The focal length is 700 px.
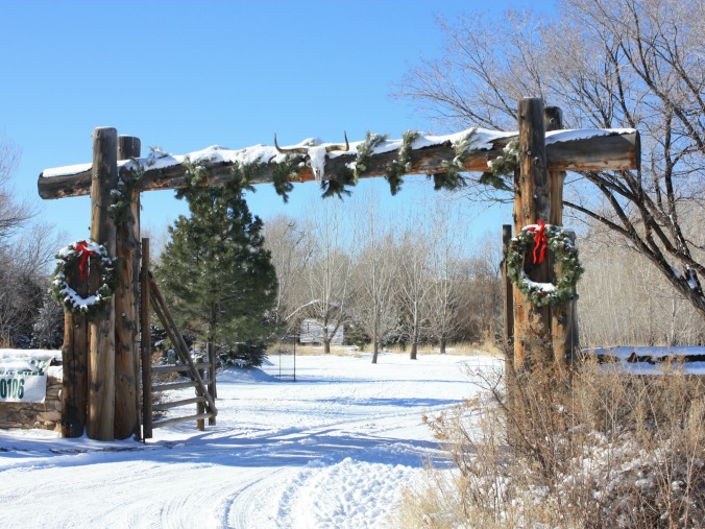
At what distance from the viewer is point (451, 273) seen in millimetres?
40093

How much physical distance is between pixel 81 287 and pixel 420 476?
17.1 feet

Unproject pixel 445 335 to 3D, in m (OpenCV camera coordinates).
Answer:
(5.42, 4.11, 40.91)

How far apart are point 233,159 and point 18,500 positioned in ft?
16.6

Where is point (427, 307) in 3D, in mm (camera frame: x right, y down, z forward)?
(4316, 2475, 40806)

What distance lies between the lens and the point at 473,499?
4802 millimetres

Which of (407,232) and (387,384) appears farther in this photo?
(407,232)

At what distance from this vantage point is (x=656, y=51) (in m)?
12.4

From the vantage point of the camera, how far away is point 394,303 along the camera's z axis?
40.8 meters

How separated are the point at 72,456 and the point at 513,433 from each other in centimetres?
524

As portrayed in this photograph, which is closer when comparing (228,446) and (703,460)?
(703,460)

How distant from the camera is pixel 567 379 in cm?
697

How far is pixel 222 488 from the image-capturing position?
6601 millimetres

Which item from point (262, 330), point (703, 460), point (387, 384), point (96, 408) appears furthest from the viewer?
point (387, 384)

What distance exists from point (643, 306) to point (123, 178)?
17918 millimetres

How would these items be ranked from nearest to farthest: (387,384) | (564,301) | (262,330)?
(564,301), (262,330), (387,384)

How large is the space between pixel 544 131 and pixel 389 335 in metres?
33.8

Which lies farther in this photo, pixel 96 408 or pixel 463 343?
pixel 463 343

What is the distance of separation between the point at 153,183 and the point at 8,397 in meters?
3.45

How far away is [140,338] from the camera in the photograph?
32.6 ft

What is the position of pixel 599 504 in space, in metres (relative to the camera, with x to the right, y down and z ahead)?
(1.58, 1.54, 4.52)

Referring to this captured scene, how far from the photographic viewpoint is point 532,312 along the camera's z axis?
8019 mm

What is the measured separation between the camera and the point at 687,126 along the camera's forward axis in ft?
39.8
